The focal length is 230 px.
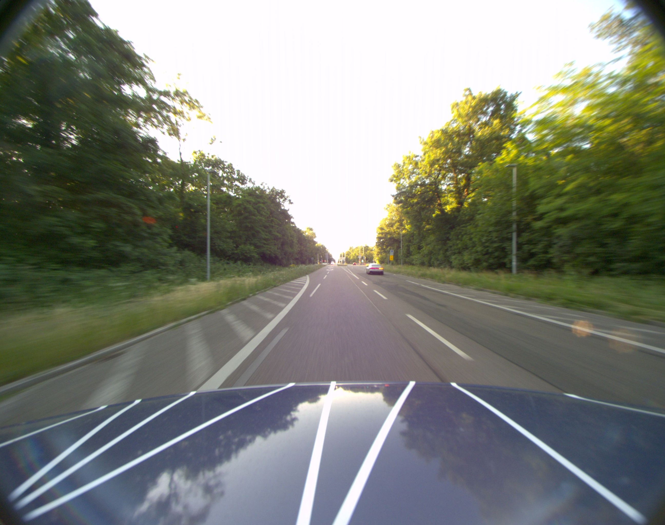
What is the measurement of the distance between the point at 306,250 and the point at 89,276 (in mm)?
67309

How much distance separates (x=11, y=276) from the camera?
7760mm

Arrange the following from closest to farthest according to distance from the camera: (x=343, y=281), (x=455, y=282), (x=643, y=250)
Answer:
1. (x=643, y=250)
2. (x=455, y=282)
3. (x=343, y=281)

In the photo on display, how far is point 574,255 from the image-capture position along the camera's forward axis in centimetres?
1385

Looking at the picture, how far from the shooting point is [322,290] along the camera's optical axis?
46.4 ft

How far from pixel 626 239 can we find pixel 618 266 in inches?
76.7

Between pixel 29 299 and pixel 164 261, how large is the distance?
25.8 ft

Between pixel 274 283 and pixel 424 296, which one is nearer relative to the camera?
pixel 424 296

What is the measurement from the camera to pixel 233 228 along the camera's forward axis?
2474 cm

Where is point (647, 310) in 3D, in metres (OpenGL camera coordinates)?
(9.14, -1.31, -6.80)

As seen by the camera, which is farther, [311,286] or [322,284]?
[322,284]

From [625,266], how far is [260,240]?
31918 millimetres

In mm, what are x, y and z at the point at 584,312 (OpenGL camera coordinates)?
(8491, -1593, -7927)

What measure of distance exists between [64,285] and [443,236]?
3207 cm

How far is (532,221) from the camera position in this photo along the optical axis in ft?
53.6

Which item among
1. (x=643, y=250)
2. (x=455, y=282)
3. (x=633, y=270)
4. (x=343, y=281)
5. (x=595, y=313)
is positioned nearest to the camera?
(x=595, y=313)

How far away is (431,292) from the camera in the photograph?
40.9 ft

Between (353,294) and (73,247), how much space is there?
46.6 feet

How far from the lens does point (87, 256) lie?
10889 mm

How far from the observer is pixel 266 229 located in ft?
116

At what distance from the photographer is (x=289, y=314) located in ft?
25.5

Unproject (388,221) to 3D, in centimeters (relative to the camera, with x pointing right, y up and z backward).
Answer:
(1380, 1099, -5889)

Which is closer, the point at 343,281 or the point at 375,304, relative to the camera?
the point at 375,304
